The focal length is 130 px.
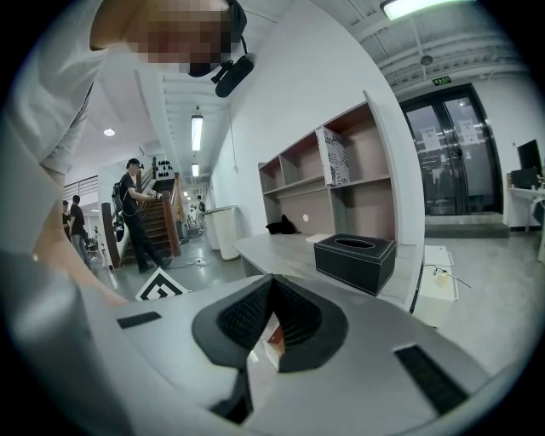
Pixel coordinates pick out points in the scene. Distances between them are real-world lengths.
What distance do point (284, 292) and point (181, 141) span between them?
4193mm

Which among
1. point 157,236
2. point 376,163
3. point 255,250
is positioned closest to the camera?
point 376,163

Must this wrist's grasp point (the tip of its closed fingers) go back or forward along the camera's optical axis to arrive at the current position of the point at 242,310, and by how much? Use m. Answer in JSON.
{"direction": "back", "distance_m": 0.037}

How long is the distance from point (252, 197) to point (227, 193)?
1.363 meters

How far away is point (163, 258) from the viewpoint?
6.751 feet

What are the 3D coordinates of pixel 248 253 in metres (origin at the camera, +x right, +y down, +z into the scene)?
(-0.145, 0.225, 0.682)

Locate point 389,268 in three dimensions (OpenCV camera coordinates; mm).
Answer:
(280, 137, 236)

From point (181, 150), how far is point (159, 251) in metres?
2.934

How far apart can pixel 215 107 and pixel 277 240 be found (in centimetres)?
283.7

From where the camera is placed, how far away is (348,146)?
1.779 ft

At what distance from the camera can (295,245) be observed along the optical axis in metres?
0.694

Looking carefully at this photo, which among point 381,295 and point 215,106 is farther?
point 215,106

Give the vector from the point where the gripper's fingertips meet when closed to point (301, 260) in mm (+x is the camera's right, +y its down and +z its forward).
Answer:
(115, 142, 394)

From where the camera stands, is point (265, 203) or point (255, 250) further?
point (265, 203)

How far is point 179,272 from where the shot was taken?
152.5cm

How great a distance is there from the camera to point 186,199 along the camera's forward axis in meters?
4.256

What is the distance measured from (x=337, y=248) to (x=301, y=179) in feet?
2.071

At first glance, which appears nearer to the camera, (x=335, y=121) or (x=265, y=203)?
(x=335, y=121)

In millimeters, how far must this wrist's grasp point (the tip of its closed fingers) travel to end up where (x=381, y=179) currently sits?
487

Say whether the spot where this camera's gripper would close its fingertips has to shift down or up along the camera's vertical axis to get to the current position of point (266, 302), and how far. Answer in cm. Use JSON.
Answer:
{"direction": "down", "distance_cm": 2.2}

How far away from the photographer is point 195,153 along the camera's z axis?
3592mm

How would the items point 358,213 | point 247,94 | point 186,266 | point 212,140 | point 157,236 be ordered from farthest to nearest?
point 212,140
point 157,236
point 186,266
point 247,94
point 358,213

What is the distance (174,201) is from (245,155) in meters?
2.755

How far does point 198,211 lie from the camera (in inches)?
174.23

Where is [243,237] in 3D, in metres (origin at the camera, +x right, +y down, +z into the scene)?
(-0.561, 0.452, 2.295)

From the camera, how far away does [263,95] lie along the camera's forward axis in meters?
1.047

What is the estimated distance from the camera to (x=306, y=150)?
757mm
